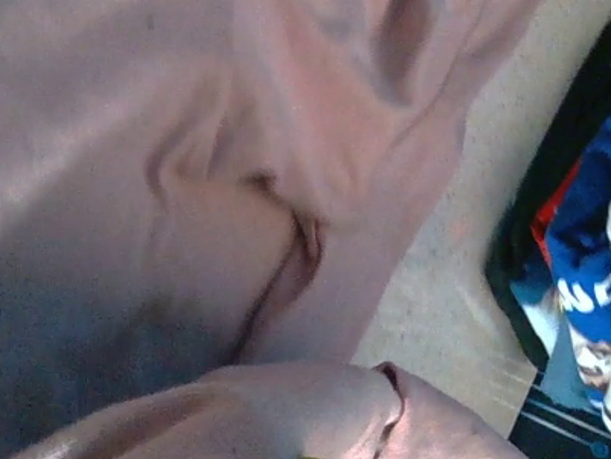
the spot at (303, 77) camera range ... 0.26 m.
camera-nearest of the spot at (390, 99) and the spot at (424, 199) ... The spot at (390, 99).
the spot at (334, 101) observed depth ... 0.28 m.
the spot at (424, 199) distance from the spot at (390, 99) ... 0.08 m.
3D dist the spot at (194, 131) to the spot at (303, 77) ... 0.06 m.
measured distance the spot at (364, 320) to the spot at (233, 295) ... 0.12 m.
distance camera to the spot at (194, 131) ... 0.22 m.
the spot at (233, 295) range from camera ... 0.26 m.
